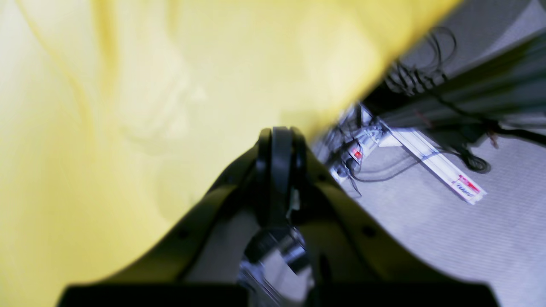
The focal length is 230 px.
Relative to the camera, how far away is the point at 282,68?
19.2 centimetres

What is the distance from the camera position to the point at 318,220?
83 mm

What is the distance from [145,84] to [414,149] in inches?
33.01

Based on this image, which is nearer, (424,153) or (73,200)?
(73,200)

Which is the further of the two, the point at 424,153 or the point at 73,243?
the point at 424,153

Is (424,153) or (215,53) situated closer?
(215,53)

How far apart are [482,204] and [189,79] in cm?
101.2

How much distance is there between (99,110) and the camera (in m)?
0.227

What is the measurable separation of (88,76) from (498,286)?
4.132ft

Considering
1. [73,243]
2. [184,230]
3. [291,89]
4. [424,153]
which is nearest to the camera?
[184,230]

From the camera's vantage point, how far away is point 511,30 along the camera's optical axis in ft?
2.447

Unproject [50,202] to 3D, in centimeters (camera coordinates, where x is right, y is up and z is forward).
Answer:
(-26.3, -5.4, 26.4)

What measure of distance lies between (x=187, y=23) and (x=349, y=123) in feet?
2.303

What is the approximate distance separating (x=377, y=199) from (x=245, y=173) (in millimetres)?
886

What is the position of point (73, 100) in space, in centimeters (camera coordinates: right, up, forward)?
(-20.8, 5.7, 23.3)

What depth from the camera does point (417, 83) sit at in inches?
31.43

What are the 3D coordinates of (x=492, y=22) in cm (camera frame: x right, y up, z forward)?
(71.5, 44.4, 75.4)

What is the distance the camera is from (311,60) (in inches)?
7.34

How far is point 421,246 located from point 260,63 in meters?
0.952

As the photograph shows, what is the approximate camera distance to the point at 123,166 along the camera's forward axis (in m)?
0.232

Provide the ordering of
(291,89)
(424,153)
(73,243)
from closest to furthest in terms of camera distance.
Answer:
(291,89) → (73,243) → (424,153)

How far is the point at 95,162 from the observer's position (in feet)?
0.783

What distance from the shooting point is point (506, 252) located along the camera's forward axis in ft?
2.606
